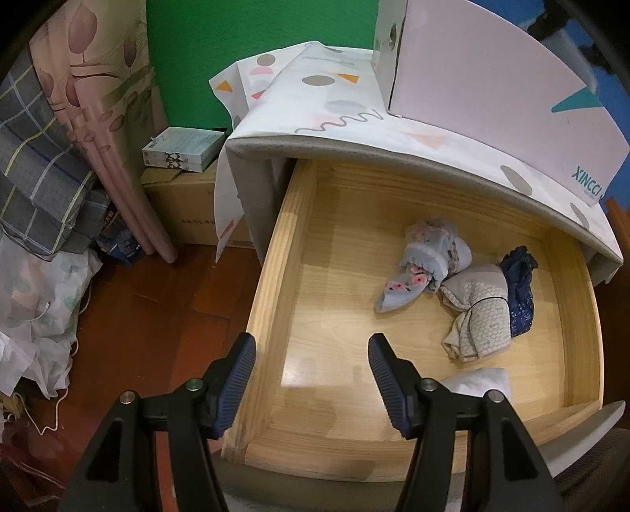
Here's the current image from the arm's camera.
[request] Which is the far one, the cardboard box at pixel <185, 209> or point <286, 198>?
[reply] The cardboard box at pixel <185, 209>
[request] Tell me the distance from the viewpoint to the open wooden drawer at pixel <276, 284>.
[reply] 151 mm
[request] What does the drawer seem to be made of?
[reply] The drawer seems to be made of light-coloured wood.
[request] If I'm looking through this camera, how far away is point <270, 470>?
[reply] 95 mm
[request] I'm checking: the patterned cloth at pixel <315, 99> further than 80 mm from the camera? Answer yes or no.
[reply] Yes
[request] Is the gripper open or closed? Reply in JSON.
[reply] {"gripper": "open"}
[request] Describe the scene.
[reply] A pulled-out drawer holds a few small rolled or folded cloth items, with black gripper fingers in the foreground. A patterned cover and a pale box sit on top of the furniture. To the left are a pink curtain, some boxes, bags and a reddish tiled floor.
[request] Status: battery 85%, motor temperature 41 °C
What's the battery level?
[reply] The battery level is 85%.
